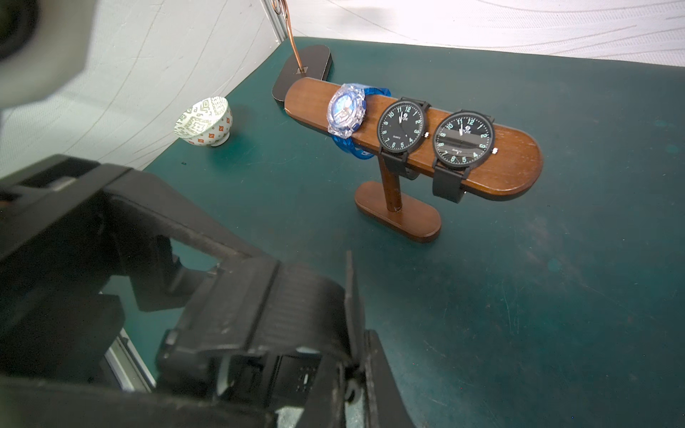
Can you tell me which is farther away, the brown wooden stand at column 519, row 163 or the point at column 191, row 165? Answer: The point at column 191, row 165.
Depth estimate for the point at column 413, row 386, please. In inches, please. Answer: Approximately 9 inches.
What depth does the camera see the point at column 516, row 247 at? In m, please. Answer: Approximately 0.28 meters.
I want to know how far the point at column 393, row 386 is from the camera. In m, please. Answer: Approximately 0.07 meters.
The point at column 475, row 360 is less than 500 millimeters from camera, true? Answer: Yes.
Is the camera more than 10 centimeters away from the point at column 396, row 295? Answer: Yes.
